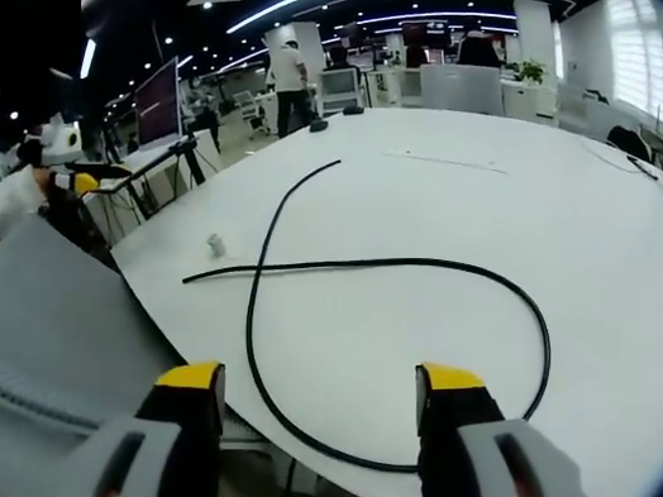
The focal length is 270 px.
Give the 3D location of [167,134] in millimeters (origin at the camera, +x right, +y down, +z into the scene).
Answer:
(-465, -327, 606)

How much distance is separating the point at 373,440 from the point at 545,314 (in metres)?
0.208

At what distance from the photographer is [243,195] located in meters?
0.560

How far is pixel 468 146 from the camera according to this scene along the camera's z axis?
581 mm

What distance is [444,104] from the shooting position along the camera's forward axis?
112.7cm

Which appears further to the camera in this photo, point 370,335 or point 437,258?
point 437,258

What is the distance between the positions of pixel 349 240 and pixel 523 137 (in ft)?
2.336

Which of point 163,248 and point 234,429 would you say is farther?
point 163,248

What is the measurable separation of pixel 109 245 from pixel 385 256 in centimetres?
200.7

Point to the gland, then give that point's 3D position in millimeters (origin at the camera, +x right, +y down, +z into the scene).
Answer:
(215, 243), at (-179, -8, 387)

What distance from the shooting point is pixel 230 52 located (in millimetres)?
4420

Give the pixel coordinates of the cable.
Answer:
[299, 266]

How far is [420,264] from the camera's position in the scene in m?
0.299

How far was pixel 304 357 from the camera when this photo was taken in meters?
0.233

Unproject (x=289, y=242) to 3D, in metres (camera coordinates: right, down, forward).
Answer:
(-0.061, -0.009, 0.384)

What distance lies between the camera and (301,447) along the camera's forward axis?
0.164 meters

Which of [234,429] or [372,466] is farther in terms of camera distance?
[234,429]

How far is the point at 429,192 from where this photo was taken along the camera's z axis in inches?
16.69

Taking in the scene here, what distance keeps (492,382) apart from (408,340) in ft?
0.292
